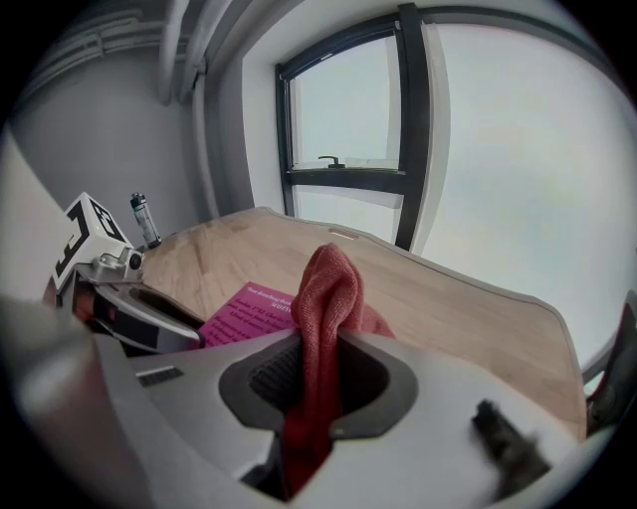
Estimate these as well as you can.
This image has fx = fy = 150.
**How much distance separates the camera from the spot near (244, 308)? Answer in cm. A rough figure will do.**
14 centimeters.

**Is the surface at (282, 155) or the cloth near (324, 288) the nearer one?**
The cloth near (324, 288) is the nearer one.

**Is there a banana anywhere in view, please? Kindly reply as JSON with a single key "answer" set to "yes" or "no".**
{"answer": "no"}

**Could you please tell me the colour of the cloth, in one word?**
Red

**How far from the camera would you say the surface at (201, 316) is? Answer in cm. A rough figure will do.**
That's 20 centimeters.

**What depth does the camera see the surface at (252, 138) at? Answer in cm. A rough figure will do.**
It's 80 centimeters away.

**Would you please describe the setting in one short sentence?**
It is an indoor room with a wood-topped table beside a dark-framed window.

